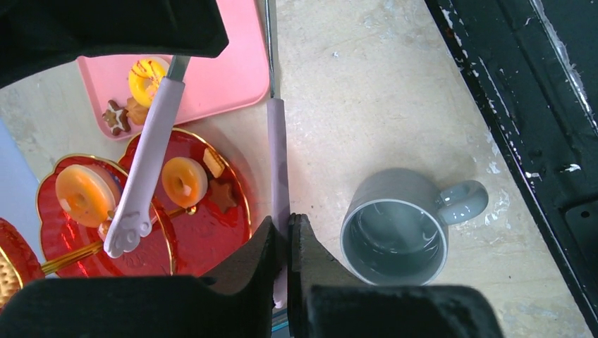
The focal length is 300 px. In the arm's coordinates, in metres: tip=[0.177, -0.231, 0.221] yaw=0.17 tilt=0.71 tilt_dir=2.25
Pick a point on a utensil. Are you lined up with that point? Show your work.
Utensil: pixel (276, 155)
Going straight down, the gripper lands at: (369, 154)
Offset right in the picture ~ -0.002 m
Offset up in the picture ~ 0.034 m
Picture right, in the arm's axes = (cos(yaw), sin(yaw)) = (cos(0.17), sin(0.17)) = (0.986, 0.169)
Picture up, in the arm's axes = (-sin(yaw), cos(yaw)) = (-0.169, 0.986)
Move = offset right * picture right + offset up * picture up = -0.002 * (0.986, 0.169) + 0.034 * (-0.169, 0.986) = (-0.008, 0.033) m
Target = tip + move = (0.177, -0.231) + (-0.008, 0.033) = (0.169, -0.198) m
Length of the move = sqrt((-0.008)**2 + 0.033**2) = 0.034 m
Lined up (within 0.02 m)? 0.034 >= 0.02, so no
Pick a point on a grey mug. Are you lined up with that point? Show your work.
Grey mug: pixel (395, 228)
Going straight down, the gripper lands at: (369, 154)
Offset right in the picture ~ 0.034 m
Offset up in the picture ~ -0.080 m
Picture right, in the arm's axes = (cos(yaw), sin(yaw)) = (cos(0.17), sin(0.17)) = (0.986, 0.169)
Picture up, in the arm's axes = (-sin(yaw), cos(yaw)) = (-0.169, 0.986)
Move = offset right * picture right + offset up * picture up = 0.034 * (0.986, 0.169) + (-0.080) * (-0.169, 0.986) = (0.047, -0.073) m
Target = tip + move = (0.177, -0.231) + (0.047, -0.073) = (0.224, -0.304) m
Length of the move = sqrt(0.047**2 + (-0.073)**2) = 0.087 m
Lined up (within 0.02 m)? 0.087 >= 0.02, so no
